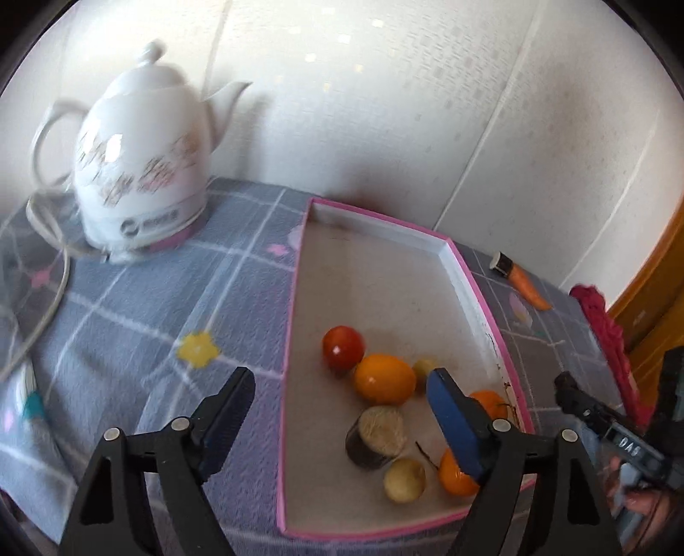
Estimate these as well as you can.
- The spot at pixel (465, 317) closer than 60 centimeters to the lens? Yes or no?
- yes
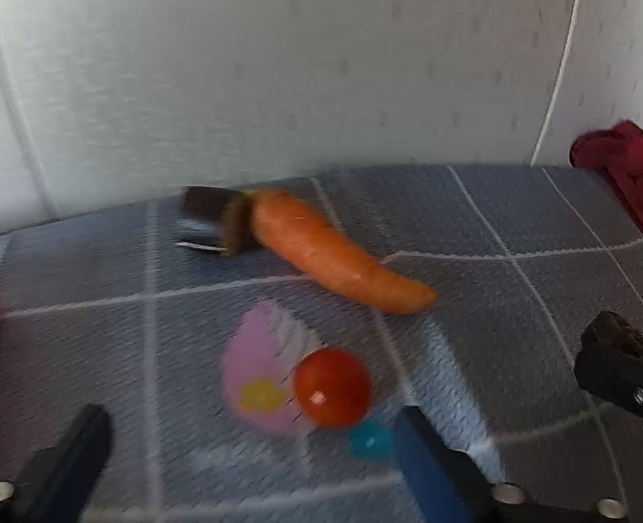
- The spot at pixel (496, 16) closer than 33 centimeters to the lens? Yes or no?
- yes
